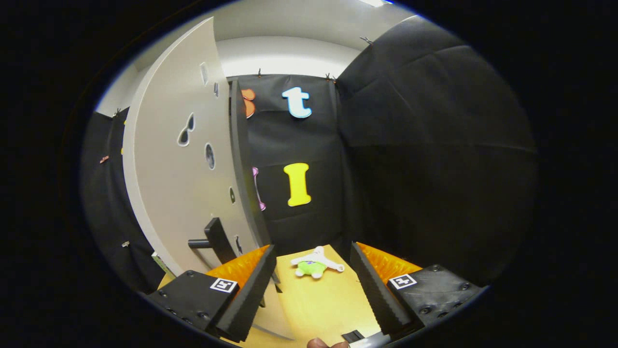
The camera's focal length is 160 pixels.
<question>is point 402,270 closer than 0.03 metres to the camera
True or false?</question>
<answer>False.</answer>
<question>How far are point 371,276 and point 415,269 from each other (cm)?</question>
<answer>3.3 centimetres.</answer>
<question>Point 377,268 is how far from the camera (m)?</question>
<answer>0.091 metres.</answer>
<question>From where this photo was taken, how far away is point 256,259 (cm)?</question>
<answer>11.2 centimetres.</answer>
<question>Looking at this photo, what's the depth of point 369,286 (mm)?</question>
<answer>80 millimetres.</answer>
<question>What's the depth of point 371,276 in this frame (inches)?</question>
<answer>3.2 inches.</answer>
